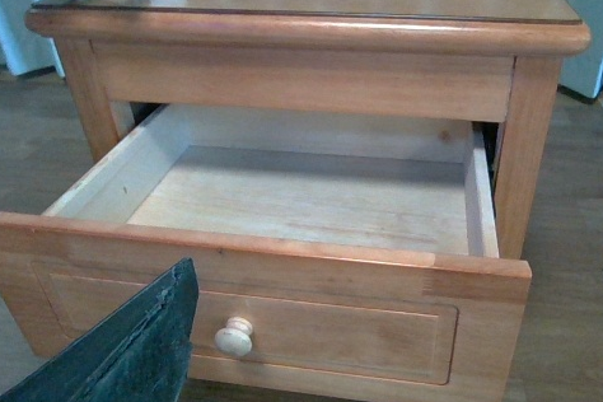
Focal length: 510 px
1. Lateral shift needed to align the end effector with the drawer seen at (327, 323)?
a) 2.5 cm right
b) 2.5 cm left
b)
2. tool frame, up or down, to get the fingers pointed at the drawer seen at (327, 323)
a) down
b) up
a)
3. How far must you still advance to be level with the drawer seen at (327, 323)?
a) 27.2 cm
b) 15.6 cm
b)
